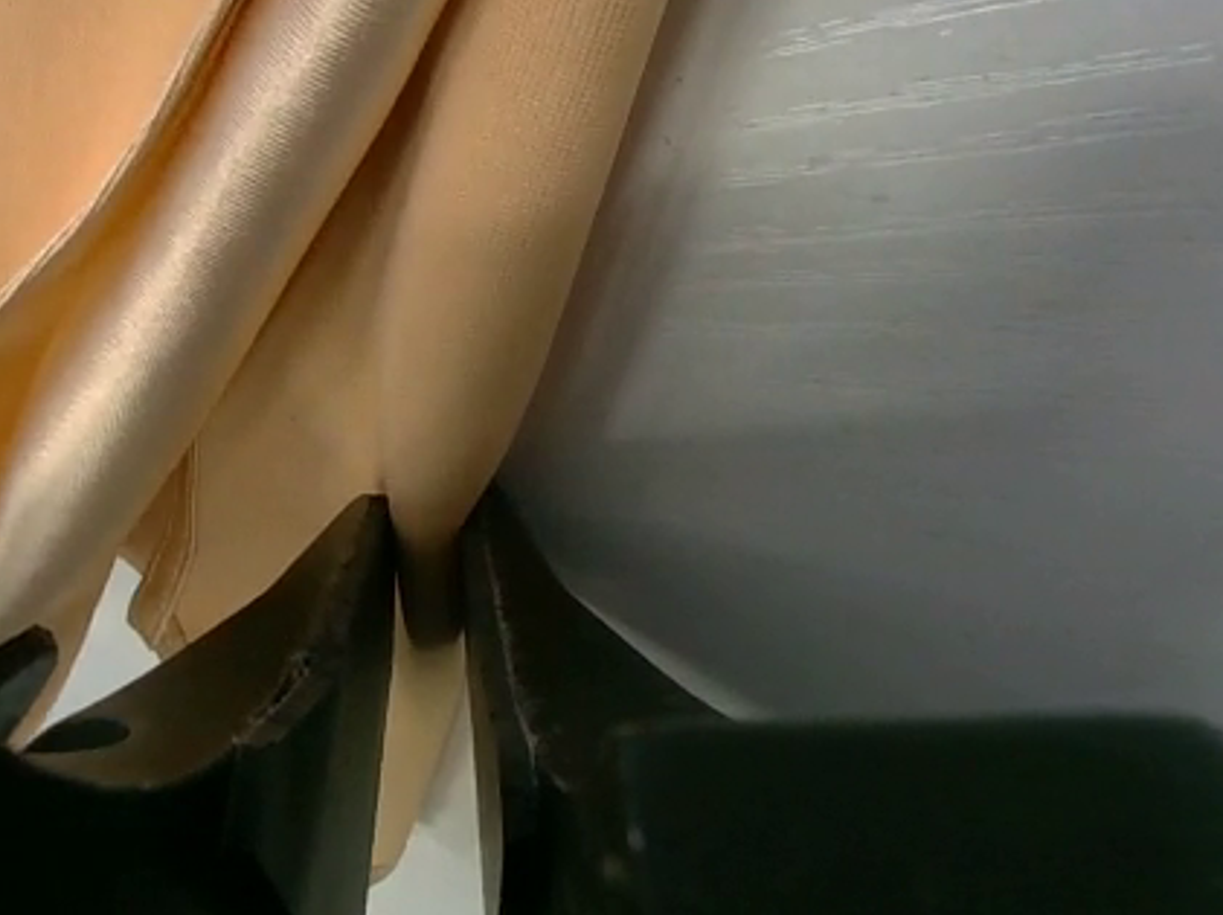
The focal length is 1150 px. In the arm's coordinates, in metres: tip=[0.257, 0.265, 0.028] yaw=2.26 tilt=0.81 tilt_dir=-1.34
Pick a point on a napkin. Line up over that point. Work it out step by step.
Napkin: at (262, 74)
Spot straight below the gripper: (430, 519)
Offset right in the image ≈ -0.007 m
Offset up in the image ≈ 0.060 m
Image right, in the arm's axes = (cos(yaw), sin(yaw)) = (cos(2.26), sin(2.26)) = (-0.636, 0.772)
Image up, in the arm's axes = (-sin(yaw), cos(yaw)) = (-0.772, -0.636)
Move = offset right × image right + offset up × image up = -0.007 × (-0.636, 0.772) + 0.060 × (-0.772, -0.636) = (-0.042, -0.044) m
New position = tip + move = (0.257, 0.265) + (-0.042, -0.044) = (0.215, 0.221) m
Length of the move = √((-0.042)² + (-0.044)²) = 0.061 m
Lined up before moving (within 0.02 m)? 0.061 ≥ 0.02, so no
